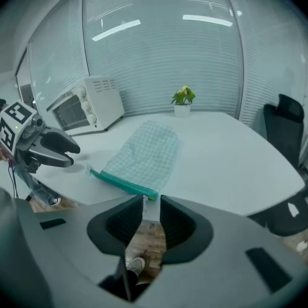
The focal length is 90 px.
[request] the depth at the pale green checked pouch at (144,153)? No need to be exact.
[reply] 21 centimetres.
[request] Estimate the camera's range to point (204,190). No need to be exact.
[reply] 13 centimetres.
[request] Does the camera see point (122,182) at a greater distance than point (225,105)? Return a boolean.
[reply] False
[request] distance from camera to point (147,154)? No need to be exact.
[reply] 21 centimetres.
[request] If you measured straight from the pale green checked pouch at (144,153) to point (147,154) with a ruler, what would you get? No need to be exact.
[reply] 1 centimetre.
[request] What's the distance from my viewpoint to point (227,95)? No need to be exact.
[reply] 45 centimetres.
[request] Checking: how far is point (192,199) from my camera right now? No need to be exact.
[reply] 12 centimetres.
